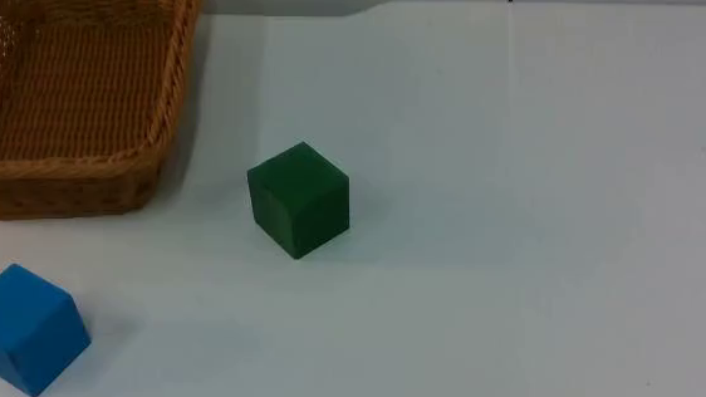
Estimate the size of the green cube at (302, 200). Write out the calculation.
Physical size ~ 6.5 cm
Edge pixels: (276, 157), (326, 240)
Size in pixels = sqrt((326 - 276)**2 + (240 - 157)**2) = 97 px
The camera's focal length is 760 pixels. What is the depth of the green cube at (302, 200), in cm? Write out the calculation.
Distance = focal length * physical size / size in pixels = 760 * 6.5 / 97 = 50.9 cm
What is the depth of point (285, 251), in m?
0.53
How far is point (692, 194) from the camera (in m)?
0.54
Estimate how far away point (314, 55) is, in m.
0.68
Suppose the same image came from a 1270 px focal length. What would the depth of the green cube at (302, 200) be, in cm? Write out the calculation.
Distance = focal length * physical size / size in pixels = 1270 * 6.5 / 97 = 85.1 cm
